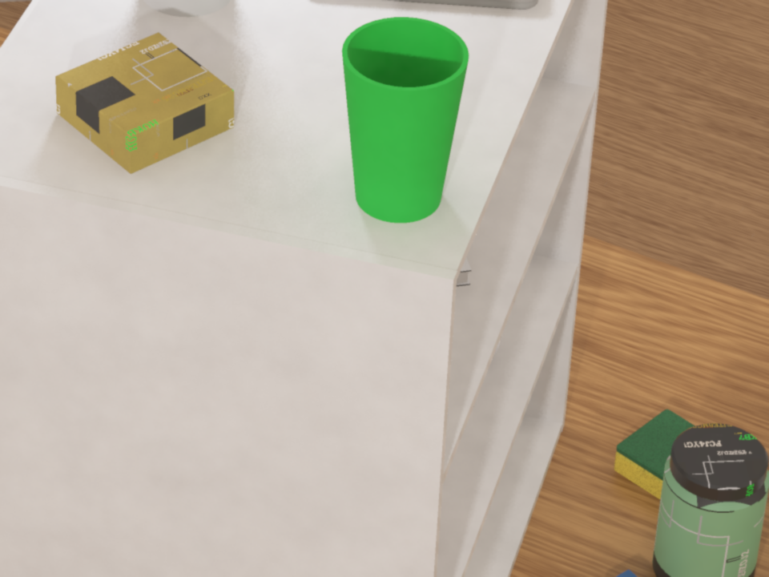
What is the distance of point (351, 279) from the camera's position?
1701 mm

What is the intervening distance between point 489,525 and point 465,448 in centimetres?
18.6

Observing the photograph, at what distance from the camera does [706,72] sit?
3.918 m

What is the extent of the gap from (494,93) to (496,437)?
32.4cm

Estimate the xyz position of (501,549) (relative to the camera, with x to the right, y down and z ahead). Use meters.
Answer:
(0.086, 0.193, 2.199)

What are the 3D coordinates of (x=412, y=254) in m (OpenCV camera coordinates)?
(0.016, -0.019, 1.698)

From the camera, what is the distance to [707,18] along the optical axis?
4016 mm

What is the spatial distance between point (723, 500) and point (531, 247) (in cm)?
26.9

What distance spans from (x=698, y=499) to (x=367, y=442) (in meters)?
0.412

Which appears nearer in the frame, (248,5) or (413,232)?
(413,232)

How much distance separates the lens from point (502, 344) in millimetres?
2132

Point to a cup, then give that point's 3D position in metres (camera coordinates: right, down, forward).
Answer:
[402,113], at (0.010, -0.097, 1.658)

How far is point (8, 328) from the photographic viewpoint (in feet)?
5.910

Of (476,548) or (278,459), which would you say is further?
(476,548)

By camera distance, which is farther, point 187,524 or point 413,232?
point 187,524

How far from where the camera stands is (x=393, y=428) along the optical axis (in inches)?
69.45

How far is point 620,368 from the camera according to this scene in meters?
2.374

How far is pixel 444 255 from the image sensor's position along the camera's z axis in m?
1.698
